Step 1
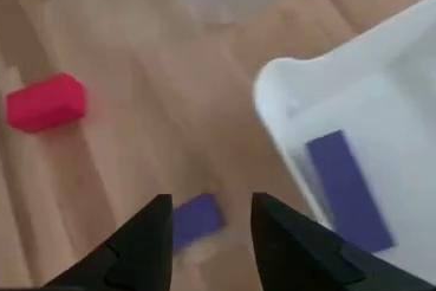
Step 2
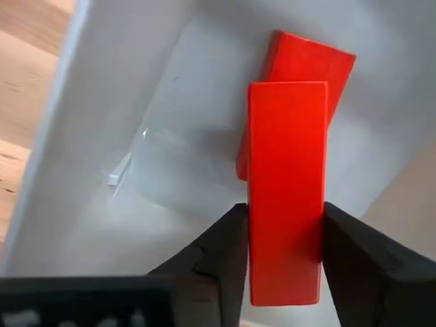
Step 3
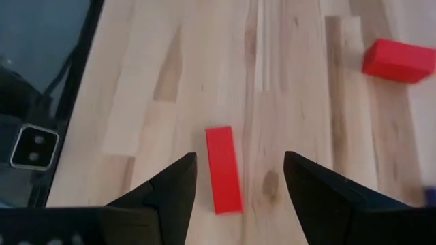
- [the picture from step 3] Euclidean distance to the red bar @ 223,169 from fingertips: 12.6cm
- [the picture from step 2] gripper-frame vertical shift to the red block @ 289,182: Up: 1.8cm
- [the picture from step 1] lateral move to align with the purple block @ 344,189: Right: 9.0cm
